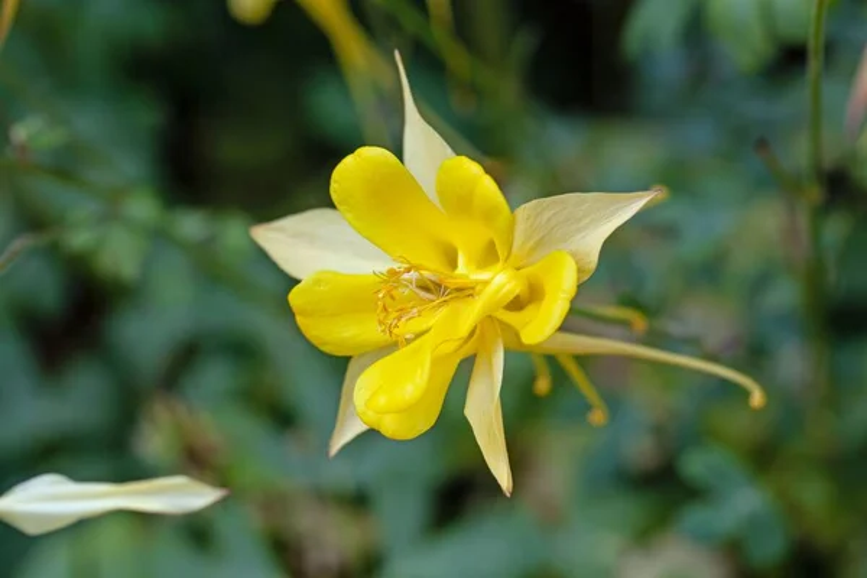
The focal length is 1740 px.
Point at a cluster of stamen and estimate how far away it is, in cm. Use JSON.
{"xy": [415, 296], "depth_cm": 25.9}
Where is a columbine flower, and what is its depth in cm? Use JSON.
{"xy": [447, 285], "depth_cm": 25.6}
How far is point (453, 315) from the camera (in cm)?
25.5
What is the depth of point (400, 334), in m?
0.25
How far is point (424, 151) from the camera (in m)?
0.26
